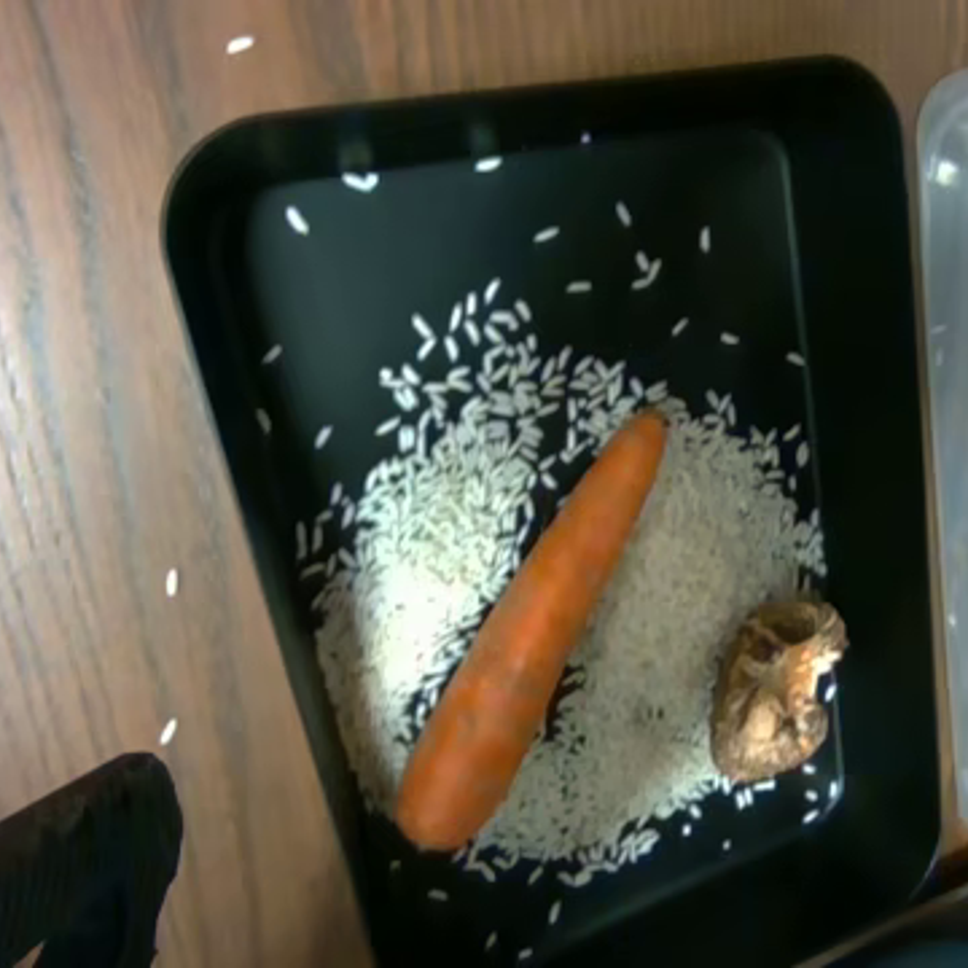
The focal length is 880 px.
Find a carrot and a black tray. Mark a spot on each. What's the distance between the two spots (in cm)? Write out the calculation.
Carrot: pixel (488, 716), depth ≈ 23.5 cm
Black tray: pixel (751, 151), depth ≈ 25.8 cm
Gap across the image ≈ 17.7 cm
Depth gap = 25.8 − 23.5 = 2.3 cm
Total distance = √(gap across the image² + depth gap²) = √(17.7² + 2.3²) = 17.8 cm
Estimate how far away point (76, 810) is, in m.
0.077
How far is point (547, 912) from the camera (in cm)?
28.4
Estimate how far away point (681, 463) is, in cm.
26.7
